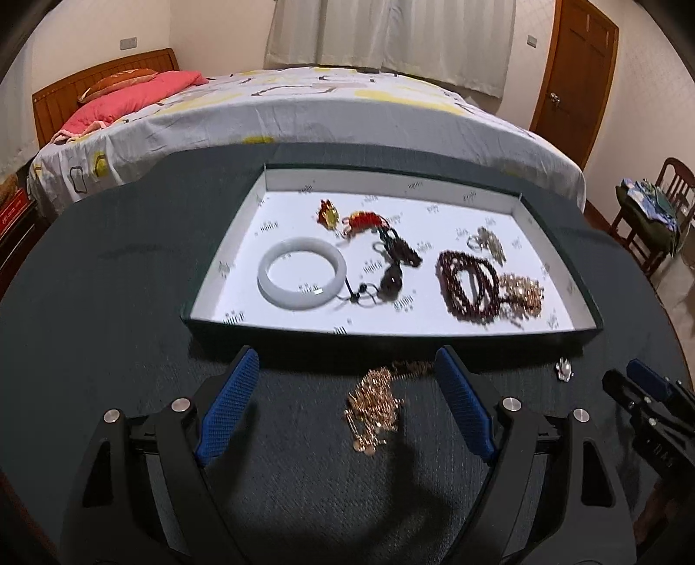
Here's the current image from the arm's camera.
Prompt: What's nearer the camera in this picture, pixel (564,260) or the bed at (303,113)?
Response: Pixel (564,260).

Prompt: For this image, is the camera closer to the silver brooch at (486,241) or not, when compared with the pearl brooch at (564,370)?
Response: No.

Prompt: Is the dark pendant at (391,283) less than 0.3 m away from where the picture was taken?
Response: Yes.

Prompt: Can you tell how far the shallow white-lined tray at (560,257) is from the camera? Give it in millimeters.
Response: 219 mm.

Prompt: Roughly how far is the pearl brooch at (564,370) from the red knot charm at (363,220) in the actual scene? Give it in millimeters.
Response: 227 mm.

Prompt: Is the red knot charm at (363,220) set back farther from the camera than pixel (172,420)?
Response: Yes.

